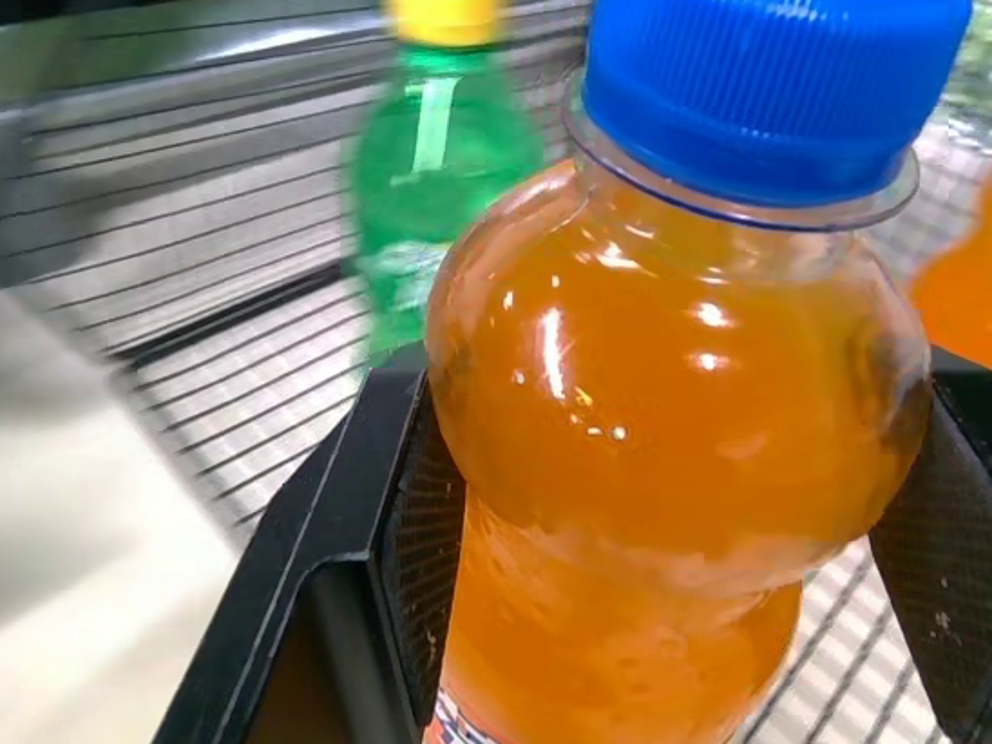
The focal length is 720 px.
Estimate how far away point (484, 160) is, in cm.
19.4
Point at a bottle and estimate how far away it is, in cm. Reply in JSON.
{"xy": [681, 364], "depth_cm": 6.4}
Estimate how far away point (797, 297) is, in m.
0.065
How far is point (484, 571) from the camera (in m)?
0.089
